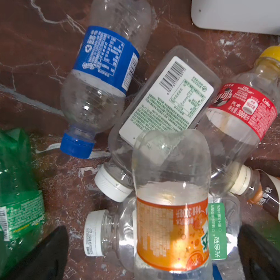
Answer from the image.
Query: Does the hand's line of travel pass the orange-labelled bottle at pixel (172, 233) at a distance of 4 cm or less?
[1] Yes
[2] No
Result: 1
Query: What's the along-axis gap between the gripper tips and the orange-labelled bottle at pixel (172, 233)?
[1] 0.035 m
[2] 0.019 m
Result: 2
